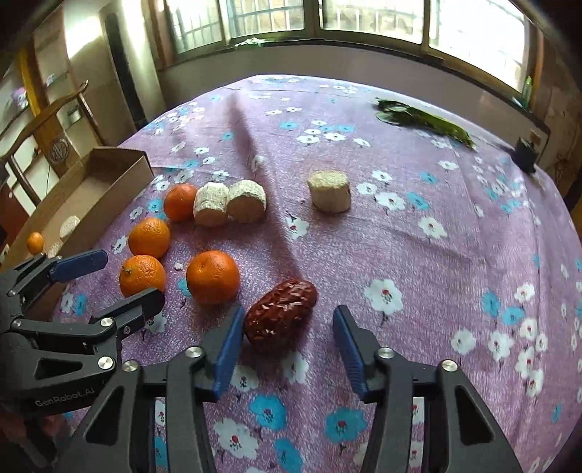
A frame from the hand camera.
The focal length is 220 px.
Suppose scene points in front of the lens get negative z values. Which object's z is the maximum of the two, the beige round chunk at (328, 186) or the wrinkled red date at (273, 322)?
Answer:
the wrinkled red date
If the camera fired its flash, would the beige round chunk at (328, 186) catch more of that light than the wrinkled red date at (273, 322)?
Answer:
no
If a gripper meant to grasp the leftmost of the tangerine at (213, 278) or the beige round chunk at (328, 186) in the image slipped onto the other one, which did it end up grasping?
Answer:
the beige round chunk
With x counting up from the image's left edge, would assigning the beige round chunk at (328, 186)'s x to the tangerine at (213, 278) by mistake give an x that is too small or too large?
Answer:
too large
